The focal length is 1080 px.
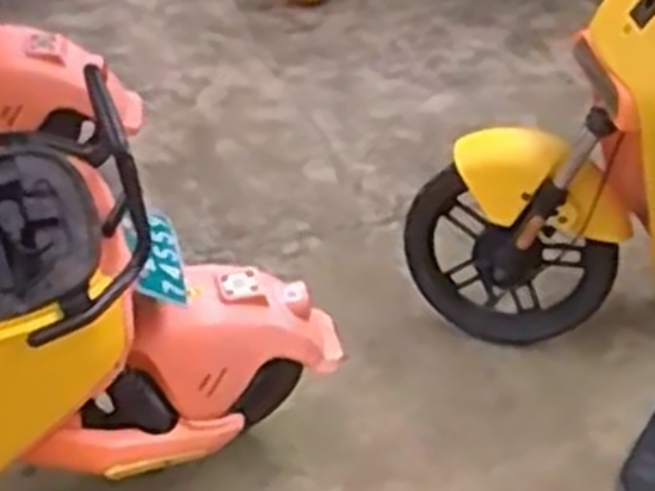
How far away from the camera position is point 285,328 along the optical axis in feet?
5.075

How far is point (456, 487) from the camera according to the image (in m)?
1.752

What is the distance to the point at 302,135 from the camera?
244.8 centimetres

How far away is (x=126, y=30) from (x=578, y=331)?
138.2cm

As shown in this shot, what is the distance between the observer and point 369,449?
1780 mm

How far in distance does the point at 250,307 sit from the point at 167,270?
16.1cm

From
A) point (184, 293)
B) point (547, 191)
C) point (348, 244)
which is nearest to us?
point (184, 293)

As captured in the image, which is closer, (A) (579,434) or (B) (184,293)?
(B) (184,293)

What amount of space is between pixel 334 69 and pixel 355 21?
246 mm

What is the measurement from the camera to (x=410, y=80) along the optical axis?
264.9 cm

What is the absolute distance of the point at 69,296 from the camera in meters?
1.228

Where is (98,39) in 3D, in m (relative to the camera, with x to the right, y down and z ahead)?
(-0.547, -0.494, 2.660)

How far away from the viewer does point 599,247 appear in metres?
1.825

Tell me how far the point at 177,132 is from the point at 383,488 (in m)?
1.006

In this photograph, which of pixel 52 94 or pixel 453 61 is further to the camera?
pixel 453 61

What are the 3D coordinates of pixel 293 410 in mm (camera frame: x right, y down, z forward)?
(-55, 274, 1793)

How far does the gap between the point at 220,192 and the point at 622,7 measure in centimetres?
95.3

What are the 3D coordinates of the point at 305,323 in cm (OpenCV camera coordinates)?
(-3.2, 11.4, 158.1)

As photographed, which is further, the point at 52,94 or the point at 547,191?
the point at 52,94

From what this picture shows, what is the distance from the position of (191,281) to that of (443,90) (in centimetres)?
130.5

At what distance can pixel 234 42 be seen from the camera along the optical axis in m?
2.720

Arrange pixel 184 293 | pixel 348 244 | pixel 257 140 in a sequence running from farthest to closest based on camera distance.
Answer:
pixel 257 140, pixel 348 244, pixel 184 293

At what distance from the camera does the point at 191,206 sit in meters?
2.191
